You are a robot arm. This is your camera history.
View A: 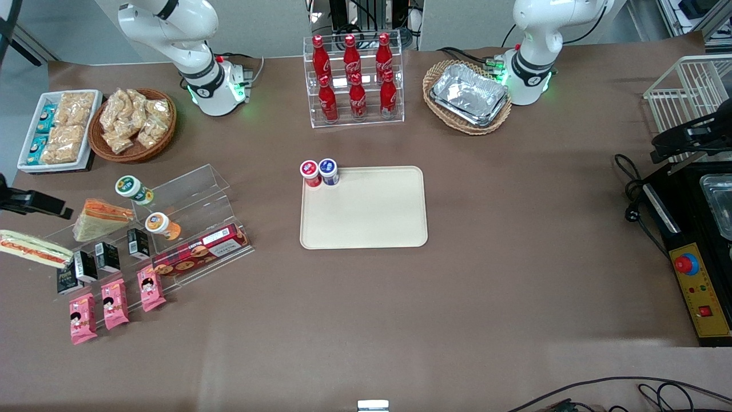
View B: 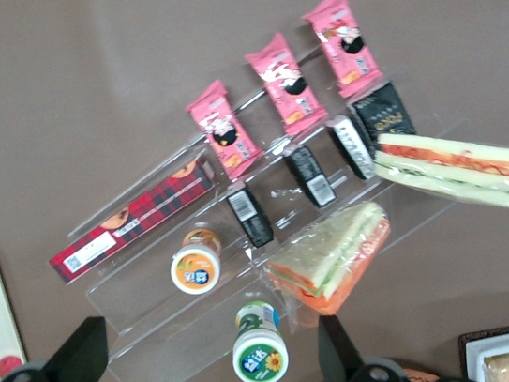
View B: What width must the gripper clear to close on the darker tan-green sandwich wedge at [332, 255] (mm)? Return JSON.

{"answer_mm": 75}

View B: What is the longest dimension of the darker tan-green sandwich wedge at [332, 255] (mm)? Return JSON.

{"answer_mm": 132}

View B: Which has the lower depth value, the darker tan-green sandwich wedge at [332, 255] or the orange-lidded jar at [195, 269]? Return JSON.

{"answer": "darker tan-green sandwich wedge"}

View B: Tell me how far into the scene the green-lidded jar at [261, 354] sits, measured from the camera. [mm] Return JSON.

{"answer_mm": 360}

